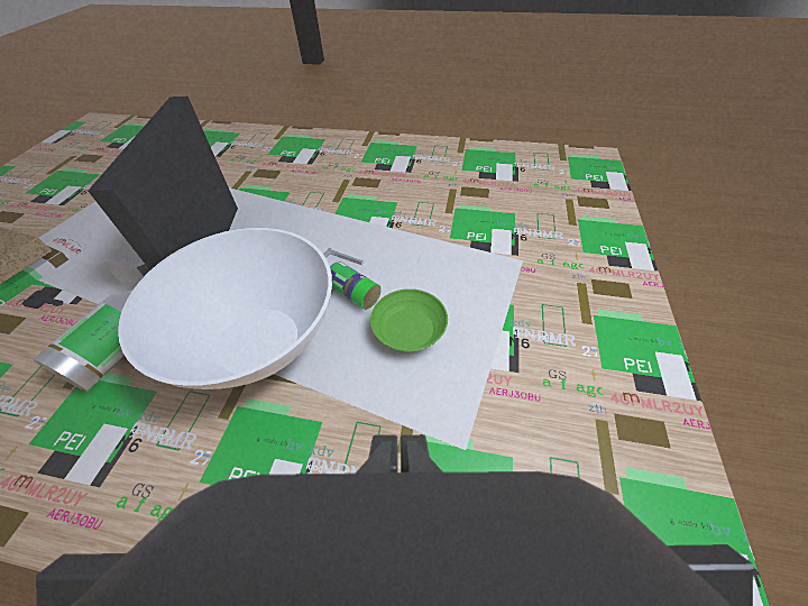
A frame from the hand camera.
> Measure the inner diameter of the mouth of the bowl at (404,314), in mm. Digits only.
79
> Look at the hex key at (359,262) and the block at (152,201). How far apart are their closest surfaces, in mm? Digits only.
138
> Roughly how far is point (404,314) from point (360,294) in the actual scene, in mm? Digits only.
54
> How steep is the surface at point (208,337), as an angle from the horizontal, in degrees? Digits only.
50
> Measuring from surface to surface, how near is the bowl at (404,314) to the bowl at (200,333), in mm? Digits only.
51
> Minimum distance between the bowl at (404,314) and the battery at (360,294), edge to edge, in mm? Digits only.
15
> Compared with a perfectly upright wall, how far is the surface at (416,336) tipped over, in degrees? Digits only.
90
